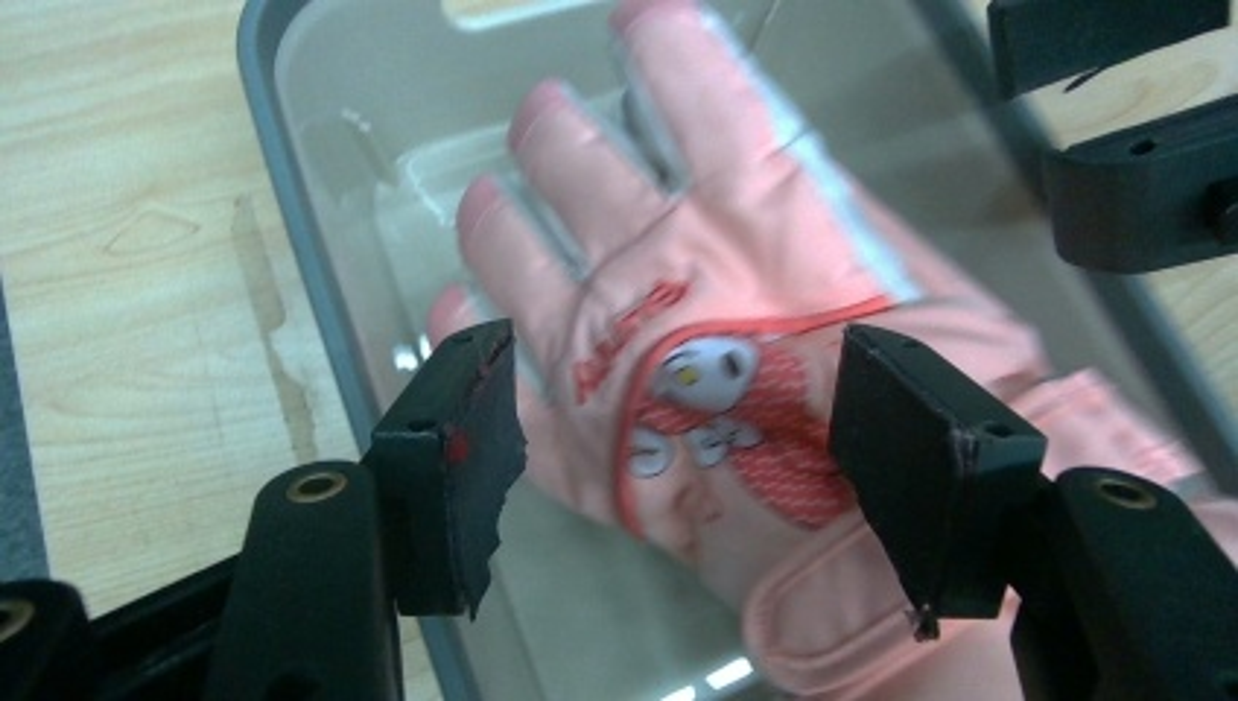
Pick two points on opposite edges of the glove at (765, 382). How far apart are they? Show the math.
Real size ~ 8.6 cm
Edges: (629, 528), (907, 232)
Size in the image = sqrt((907 - 629)**2 + (528 - 232)**2) = 406 px
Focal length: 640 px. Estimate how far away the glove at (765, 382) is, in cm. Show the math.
Distance from the camera = focal length * real size / size in the image = 640 * 8.6 / 406 = 13.6 cm
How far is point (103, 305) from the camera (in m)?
0.220
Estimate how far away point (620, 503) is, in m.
0.133
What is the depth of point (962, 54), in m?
0.189
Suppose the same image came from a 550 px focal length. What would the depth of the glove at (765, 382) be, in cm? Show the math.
Distance from the camera = focal length * real size / size in the image = 550 * 8.6 / 406 = 11.7 cm
